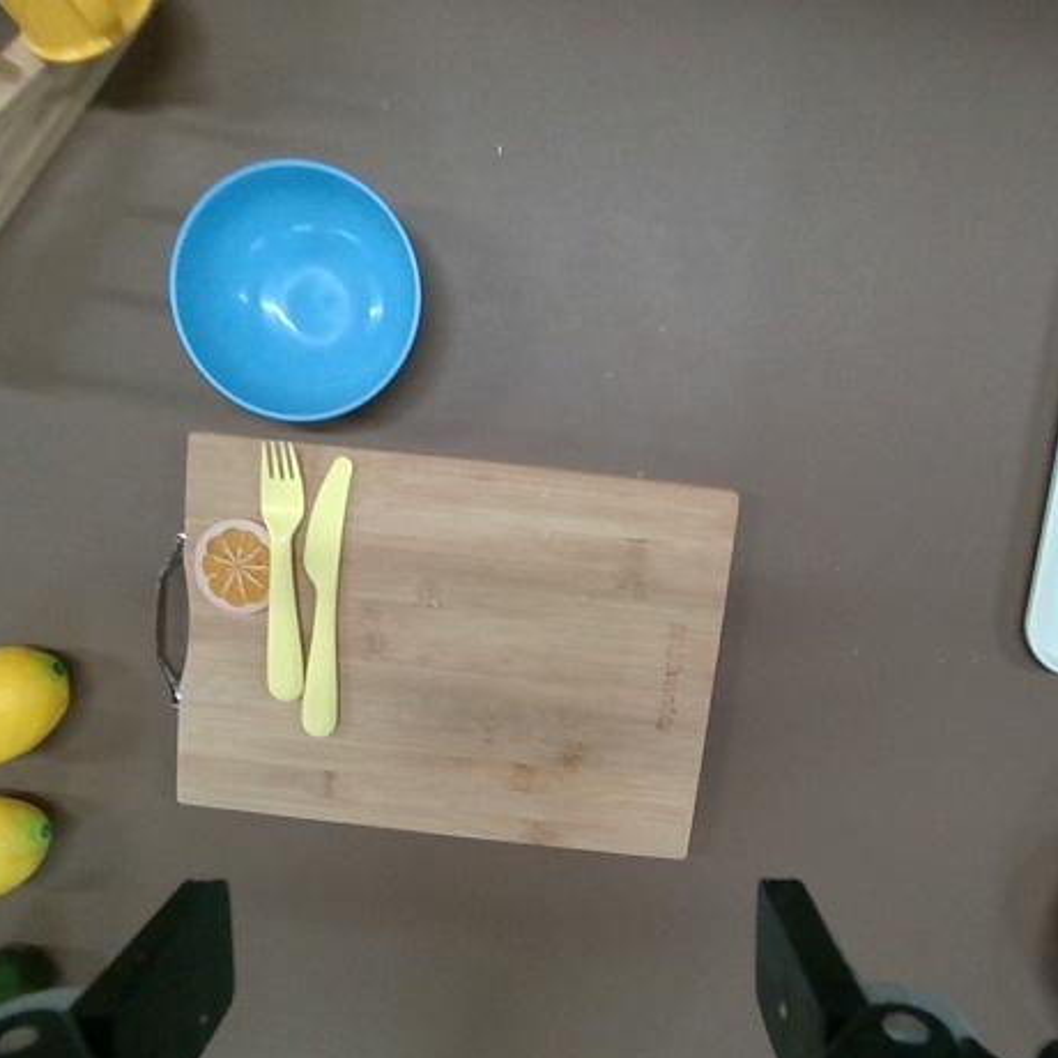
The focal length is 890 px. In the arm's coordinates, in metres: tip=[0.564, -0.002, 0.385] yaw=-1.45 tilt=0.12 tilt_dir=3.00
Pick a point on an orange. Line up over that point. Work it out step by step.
Orange: pixel (231, 557)
Spot straight below the gripper: (554, 536)
Offset right in the picture ≈ -0.195 m
Offset up in the picture ≈ -0.009 m
Picture right, in the arm's axes = (cos(yaw), sin(yaw)) = (cos(-1.45), sin(-1.45)) = (0.121, -0.993)
Picture up, in the arm's axes = (-sin(yaw), cos(yaw)) = (0.993, 0.121)
Move = offset right × picture right + offset up × picture up = -0.195 × (0.121, -0.993) + (-0.009) × (0.993, 0.121) = (-0.033, 0.193) m
New position = tip + move = (0.564, -0.002) + (-0.033, 0.193) = (0.531, 0.191) m
Length of the move = √((-0.033)² + 0.193²) = 0.196 m
Already lined up (within 0.02 m)? 0.196 ≥ 0.02, so no
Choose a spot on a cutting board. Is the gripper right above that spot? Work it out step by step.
Cutting board: pixel (532, 610)
Spot straight below the gripper: (554, 536)
Offset right in the picture ≈ -0.014 m
Offset up in the picture ≈ -0.045 m
Picture right, in the arm's axes = (cos(yaw), sin(yaw)) = (cos(-1.45), sin(-1.45)) = (0.121, -0.993)
Picture up, in the arm's axes = (-sin(yaw), cos(yaw)) = (0.993, 0.121)
Move = offset right × picture right + offset up × picture up = -0.014 × (0.121, -0.993) + (-0.045) × (0.993, 0.121) = (-0.046, 0.008) m
New position = tip + move = (0.564, -0.002) + (-0.046, 0.008) = (0.518, 0.006) m
Length of the move = √((-0.046)² + 0.008²) = 0.047 m
Lined up (within 0.02 m)? 0.047 ≥ 0.02, so no
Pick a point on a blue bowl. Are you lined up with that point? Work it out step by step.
Blue bowl: pixel (297, 286)
Spot straight below the gripper: (554, 536)
Offset right in the picture ≈ -0.145 m
Offset up in the picture ≈ 0.149 m
Picture right, in the arm's axes = (cos(yaw), sin(yaw)) = (cos(-1.45), sin(-1.45)) = (0.121, -0.993)
Picture up, in the arm's axes = (-sin(yaw), cos(yaw)) = (0.993, 0.121)
Move = offset right × picture right + offset up × picture up = -0.145 × (0.121, -0.993) + 0.149 × (0.993, 0.121) = (0.130, 0.162) m
New position = tip + move = (0.564, -0.002) + (0.130, 0.162) = (0.694, 0.160) m
Length of the move = √(0.130² + 0.162²) = 0.208 m
Lined up (within 0.02 m)? 0.208 ≥ 0.02, so no
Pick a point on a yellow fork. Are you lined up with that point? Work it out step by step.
Yellow fork: pixel (281, 484)
Spot straight below the gripper: (554, 536)
Offset right in the picture ≈ -0.161 m
Offset up in the picture ≈ 0.036 m
Picture right, in the arm's axes = (cos(yaw), sin(yaw)) = (cos(-1.45), sin(-1.45)) = (0.121, -0.993)
Picture up, in the arm's axes = (-sin(yaw), cos(yaw)) = (0.993, 0.121)
Move = offset right × picture right + offset up × picture up = -0.161 × (0.121, -0.993) + 0.036 × (0.993, 0.121) = (0.016, 0.164) m
New position = tip + move = (0.564, -0.002) + (0.016, 0.164) = (0.580, 0.162) m
Length of the move = √(0.016² + 0.164²) = 0.165 m
Lined up (within 0.02 m)? 0.165 ≥ 0.02, so no
